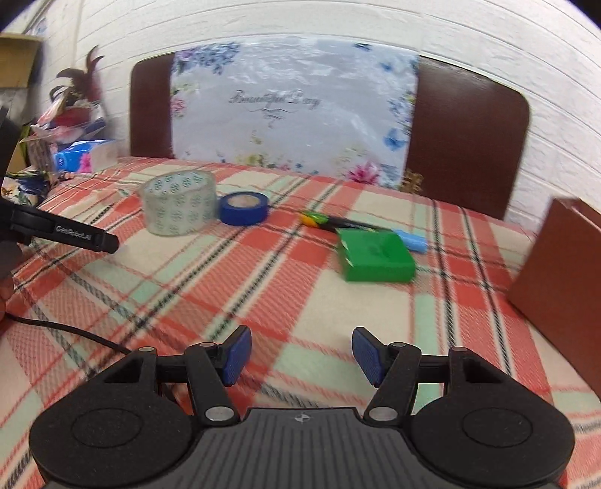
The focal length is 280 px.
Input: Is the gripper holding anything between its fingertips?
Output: No, there is nothing between the fingertips.
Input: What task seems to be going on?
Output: Probably picking up objects from a table.
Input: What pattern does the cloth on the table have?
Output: It has a plaid pattern of crossing stripes.
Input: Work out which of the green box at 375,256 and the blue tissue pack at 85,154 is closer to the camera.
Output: The green box.
